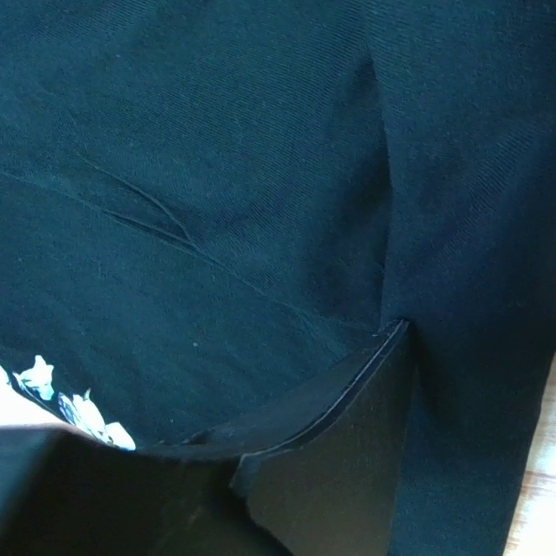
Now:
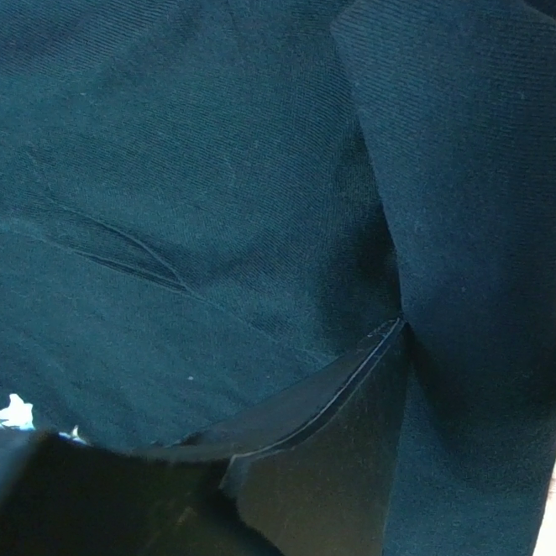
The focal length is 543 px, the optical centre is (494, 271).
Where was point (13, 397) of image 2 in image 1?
[37, 359]
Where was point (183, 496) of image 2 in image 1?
on the gripper
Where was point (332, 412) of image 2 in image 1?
on the gripper
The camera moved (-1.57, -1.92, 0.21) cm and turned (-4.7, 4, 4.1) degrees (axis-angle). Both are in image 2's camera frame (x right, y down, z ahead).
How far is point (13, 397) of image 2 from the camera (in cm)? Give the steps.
Same point in image 1: (37, 359)
Lens distortion: too large to triangulate
Depth by eye ~ 24.0 cm
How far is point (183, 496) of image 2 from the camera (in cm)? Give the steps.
Same point in image 1: it moves with the camera, so can't triangulate
Depth by eye ~ 4.8 cm
